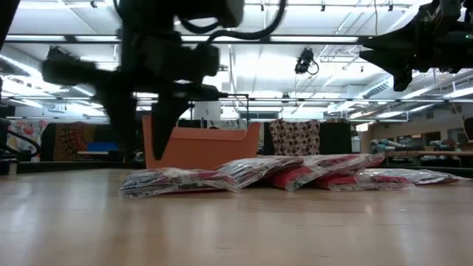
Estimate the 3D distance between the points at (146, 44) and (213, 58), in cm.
6.3
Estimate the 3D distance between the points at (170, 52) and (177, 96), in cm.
9.3
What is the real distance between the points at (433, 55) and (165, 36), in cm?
38.6
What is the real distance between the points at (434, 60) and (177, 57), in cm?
39.7
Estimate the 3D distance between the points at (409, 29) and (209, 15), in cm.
32.4
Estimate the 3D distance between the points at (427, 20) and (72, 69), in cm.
50.4
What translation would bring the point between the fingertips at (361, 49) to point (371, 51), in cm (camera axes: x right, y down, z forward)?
2.3, 0.1, 0.9
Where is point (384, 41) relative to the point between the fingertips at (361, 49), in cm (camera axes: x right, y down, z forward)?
2.0, 0.0, -3.4
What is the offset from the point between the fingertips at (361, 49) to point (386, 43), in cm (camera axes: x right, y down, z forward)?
2.1, 0.4, -3.7
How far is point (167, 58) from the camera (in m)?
0.203
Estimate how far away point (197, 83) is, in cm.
23.0
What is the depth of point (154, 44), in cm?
21.3
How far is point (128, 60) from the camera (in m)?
0.243
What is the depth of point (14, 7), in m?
0.369
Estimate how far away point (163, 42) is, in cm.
20.3
